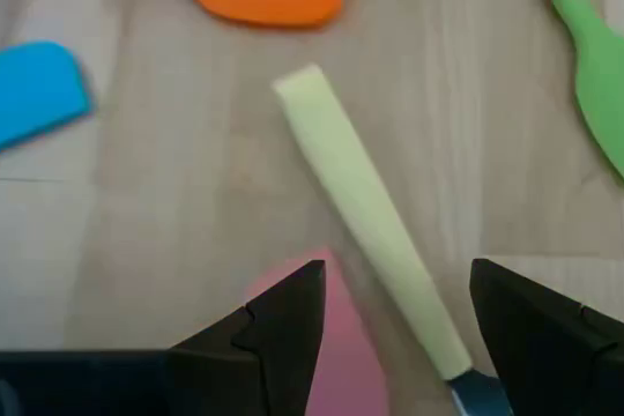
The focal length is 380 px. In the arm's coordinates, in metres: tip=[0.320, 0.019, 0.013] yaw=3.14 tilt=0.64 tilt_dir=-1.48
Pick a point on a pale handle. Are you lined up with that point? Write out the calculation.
Pale handle: at (365, 220)
Where the gripper would land if lowered straight down: (397, 277)
Error right in the image ≈ -0.010 m
Error up in the image ≈ 0.019 m
Image right, in the arm's axes = (cos(yaw), sin(yaw)) = (cos(3.14), sin(3.14)) = (-1.000, 0.002)
Image up, in the arm's axes = (-sin(yaw), cos(yaw)) = (-0.002, -1.000)
Move = error right × image right + error up × image up = -0.010 × (-1.000, 0.002) + 0.019 × (-0.002, -1.000) = (0.010, -0.019) m
New position = tip + move = (0.320, 0.019) + (0.010, -0.019) = (0.330, 0.000) m
Distance to move = √(0.010² + (-0.019)²) = 0.021 m
Lined up (within 0.02 m)? 0.021 ≥ 0.02, so no
